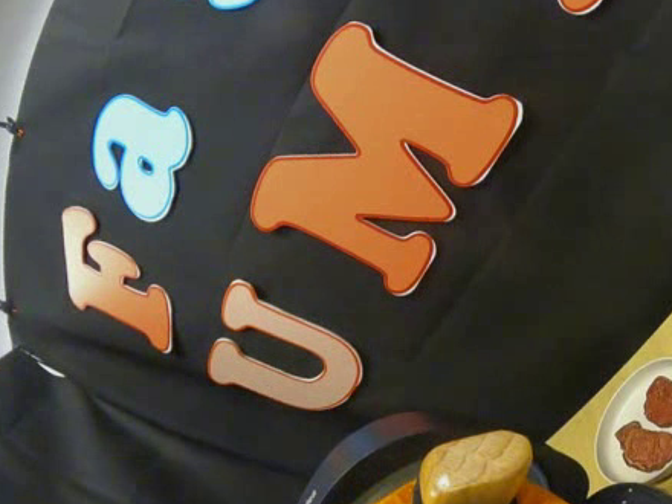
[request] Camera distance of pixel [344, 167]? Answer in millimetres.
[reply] The camera is 729 mm from pixel [344, 167].
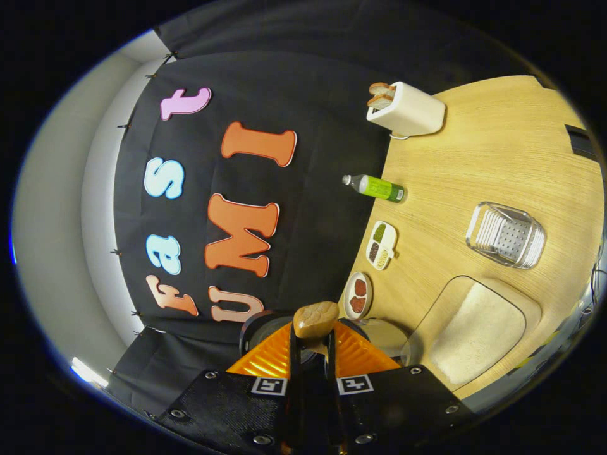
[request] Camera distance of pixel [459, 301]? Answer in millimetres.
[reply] The camera is 290 mm from pixel [459, 301].
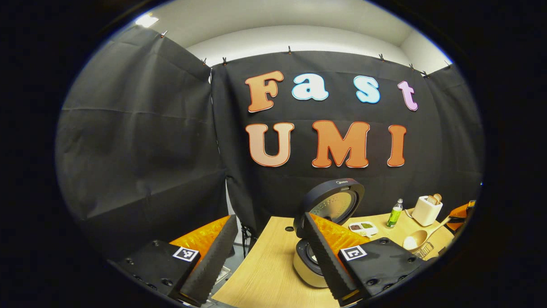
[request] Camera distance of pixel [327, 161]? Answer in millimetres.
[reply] The camera is 838 mm from pixel [327, 161].
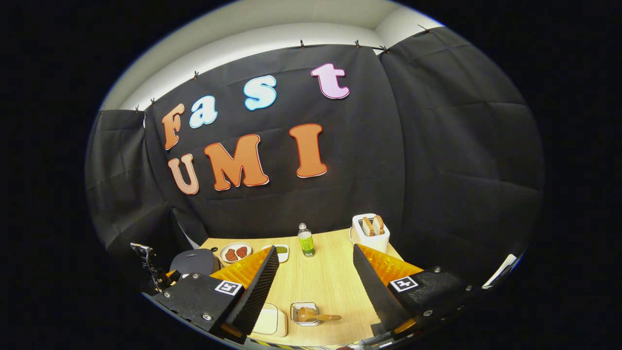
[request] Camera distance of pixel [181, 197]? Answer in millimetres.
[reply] The camera is 931 mm from pixel [181, 197].
